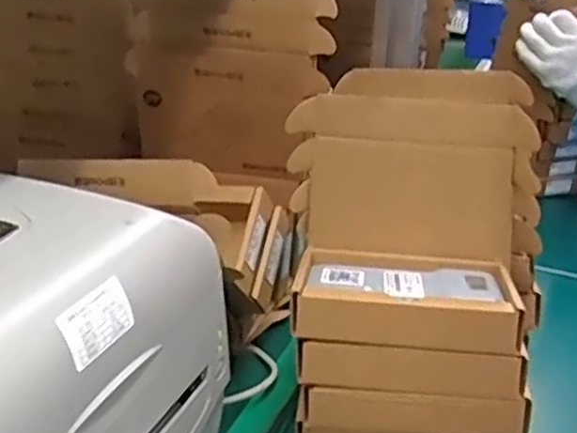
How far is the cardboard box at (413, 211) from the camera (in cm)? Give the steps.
Endpoints: (295, 192), (538, 219)
Physical size ≈ 15.3 cm
Size in pixels = √((538 - 295)² + (219 - 192)²) = 244 px
Focal length ≈ 710 px
Depth = focal length × physical size / size in pixels = 710 × 15.3 / 244 = 44.5 cm
